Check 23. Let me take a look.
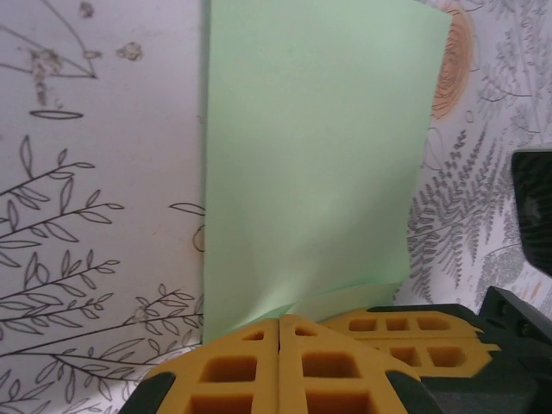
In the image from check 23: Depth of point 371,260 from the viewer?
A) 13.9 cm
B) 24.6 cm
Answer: A) 13.9 cm
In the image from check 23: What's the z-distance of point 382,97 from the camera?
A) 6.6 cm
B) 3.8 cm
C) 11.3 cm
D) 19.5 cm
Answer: C) 11.3 cm
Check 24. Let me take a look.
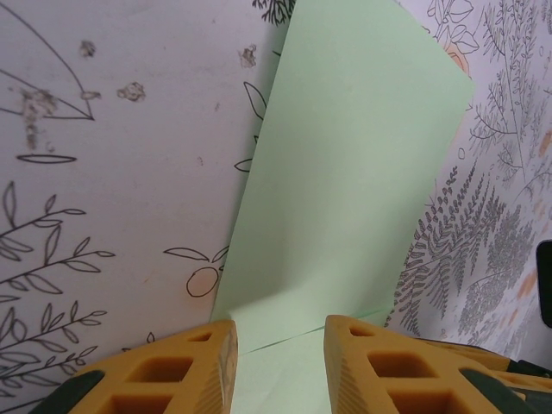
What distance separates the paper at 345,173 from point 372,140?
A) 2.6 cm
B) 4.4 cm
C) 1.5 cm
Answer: C) 1.5 cm
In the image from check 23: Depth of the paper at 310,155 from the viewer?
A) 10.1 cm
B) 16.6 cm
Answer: A) 10.1 cm
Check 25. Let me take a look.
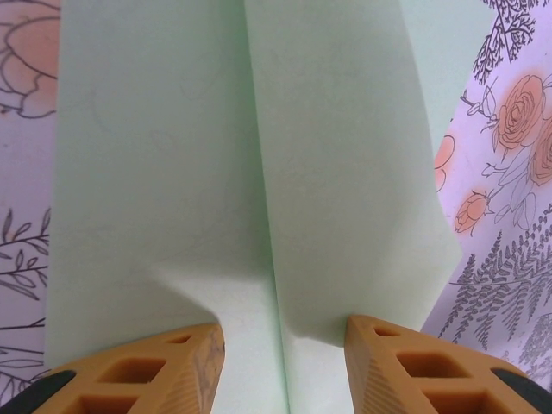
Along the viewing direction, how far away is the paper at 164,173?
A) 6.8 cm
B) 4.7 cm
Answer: A) 6.8 cm
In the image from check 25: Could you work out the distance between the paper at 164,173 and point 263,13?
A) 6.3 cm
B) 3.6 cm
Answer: B) 3.6 cm
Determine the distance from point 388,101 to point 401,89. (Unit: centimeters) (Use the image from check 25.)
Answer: 0.5 cm
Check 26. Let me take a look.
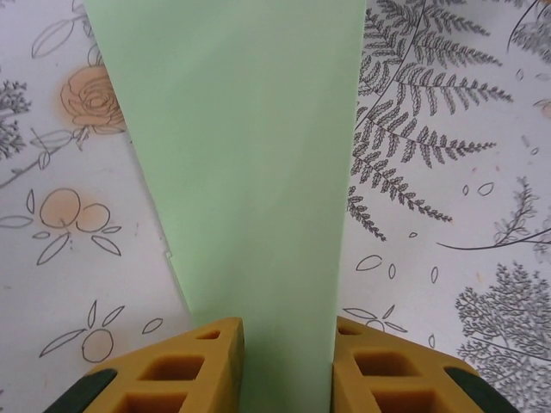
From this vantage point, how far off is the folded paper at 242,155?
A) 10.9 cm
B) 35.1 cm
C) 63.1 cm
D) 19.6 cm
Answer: A) 10.9 cm
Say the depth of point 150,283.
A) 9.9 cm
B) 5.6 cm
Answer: A) 9.9 cm
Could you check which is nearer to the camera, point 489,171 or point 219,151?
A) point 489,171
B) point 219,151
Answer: B) point 219,151
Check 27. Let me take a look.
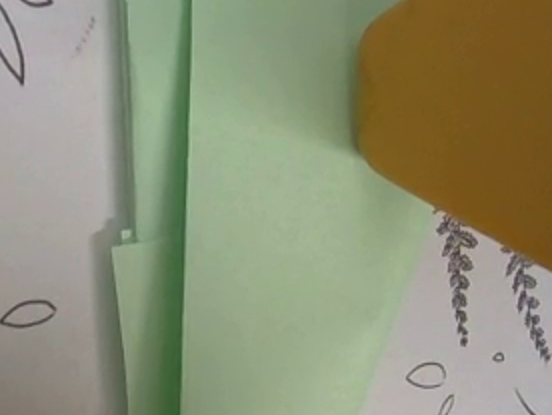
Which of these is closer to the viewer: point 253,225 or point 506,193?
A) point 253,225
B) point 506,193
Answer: B) point 506,193
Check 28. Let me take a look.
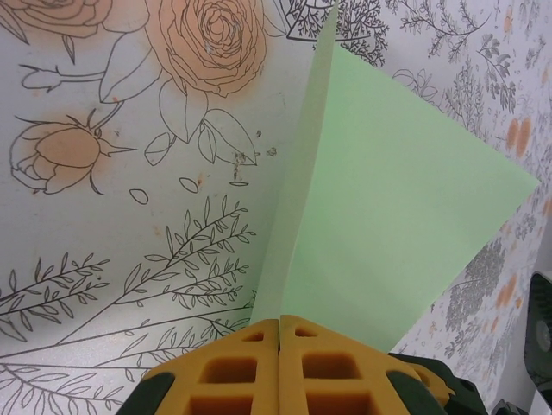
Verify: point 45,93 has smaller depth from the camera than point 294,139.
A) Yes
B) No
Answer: A) Yes
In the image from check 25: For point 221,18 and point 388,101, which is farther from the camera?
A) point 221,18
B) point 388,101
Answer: B) point 388,101
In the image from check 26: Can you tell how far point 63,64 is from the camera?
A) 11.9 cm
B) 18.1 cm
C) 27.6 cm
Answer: A) 11.9 cm
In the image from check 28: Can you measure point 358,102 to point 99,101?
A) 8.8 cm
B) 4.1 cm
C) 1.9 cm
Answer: A) 8.8 cm
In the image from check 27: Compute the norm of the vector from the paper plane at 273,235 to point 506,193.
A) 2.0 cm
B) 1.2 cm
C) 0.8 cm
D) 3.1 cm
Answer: D) 3.1 cm
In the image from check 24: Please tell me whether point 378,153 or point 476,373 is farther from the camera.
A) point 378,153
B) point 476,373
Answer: A) point 378,153
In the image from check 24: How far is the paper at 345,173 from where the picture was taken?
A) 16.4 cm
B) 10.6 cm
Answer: B) 10.6 cm
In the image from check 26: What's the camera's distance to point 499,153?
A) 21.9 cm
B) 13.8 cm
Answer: B) 13.8 cm
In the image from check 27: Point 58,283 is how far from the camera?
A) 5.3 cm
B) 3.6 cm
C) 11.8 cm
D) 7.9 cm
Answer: D) 7.9 cm
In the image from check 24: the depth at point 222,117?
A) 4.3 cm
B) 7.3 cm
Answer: B) 7.3 cm
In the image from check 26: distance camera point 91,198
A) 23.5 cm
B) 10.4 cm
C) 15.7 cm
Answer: B) 10.4 cm
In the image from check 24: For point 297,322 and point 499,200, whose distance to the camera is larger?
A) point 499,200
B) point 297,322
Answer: A) point 499,200
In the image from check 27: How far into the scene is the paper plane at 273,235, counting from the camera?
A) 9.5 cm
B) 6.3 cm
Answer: A) 9.5 cm
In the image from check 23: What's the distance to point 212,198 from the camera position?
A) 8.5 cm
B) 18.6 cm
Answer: A) 8.5 cm
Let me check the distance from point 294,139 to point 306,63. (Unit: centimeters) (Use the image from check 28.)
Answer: 2.9 cm
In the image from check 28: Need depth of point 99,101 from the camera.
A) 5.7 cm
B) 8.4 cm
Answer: B) 8.4 cm
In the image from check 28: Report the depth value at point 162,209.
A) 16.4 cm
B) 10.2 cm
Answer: B) 10.2 cm
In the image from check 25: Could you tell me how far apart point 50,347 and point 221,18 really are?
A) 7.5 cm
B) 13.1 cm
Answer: A) 7.5 cm
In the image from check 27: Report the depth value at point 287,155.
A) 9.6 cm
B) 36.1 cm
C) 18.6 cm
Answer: A) 9.6 cm
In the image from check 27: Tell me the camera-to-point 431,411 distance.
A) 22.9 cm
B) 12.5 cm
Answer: B) 12.5 cm
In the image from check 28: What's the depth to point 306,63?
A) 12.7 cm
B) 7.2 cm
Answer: A) 12.7 cm
